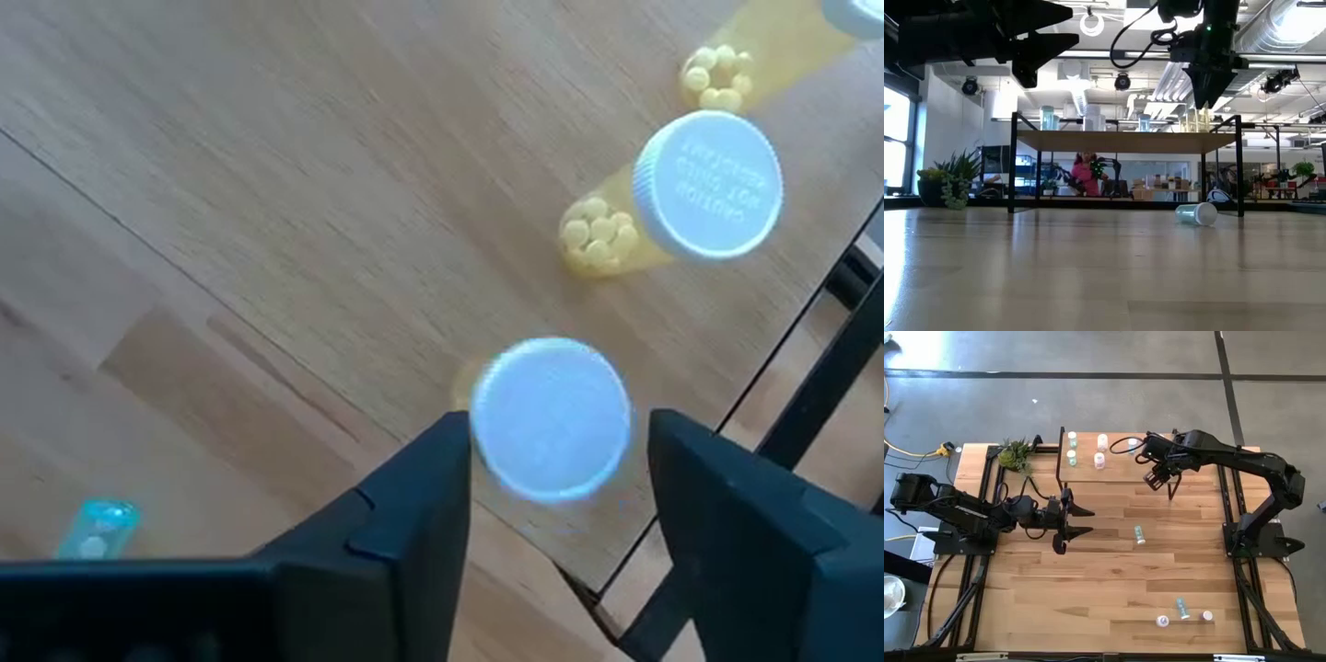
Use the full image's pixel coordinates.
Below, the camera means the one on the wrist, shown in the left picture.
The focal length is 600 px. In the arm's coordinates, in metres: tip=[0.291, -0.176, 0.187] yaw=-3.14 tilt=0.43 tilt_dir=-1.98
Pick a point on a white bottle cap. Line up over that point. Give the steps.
White bottle cap: at (706, 185)
Spot straight below the gripper: (572, 432)
Gap right in the image ≈ 0.020 m
Gap up in the image ≈ 0.044 m
Image right, in the arm's axes = (cos(yaw), sin(yaw)) = (cos(-3.14), sin(-3.14)) = (-1.000, -0.002)
Image up, in the arm's axes = (-sin(yaw), cos(yaw)) = (0.002, -1.000)
Move = gap right * image right + gap up * image up = 0.020 * (-1.000, -0.002) + 0.044 * (0.002, -1.000) = (-0.020, -0.044) m
Goal = tip + move = (0.291, -0.176) + (-0.020, -0.044) = (0.271, -0.220) m
Length of the move = sqrt((-0.020)^2 + (-0.044)^2) = 0.048 m
Already lined up (within 0.02 m)? 0.048 >= 0.02, so no
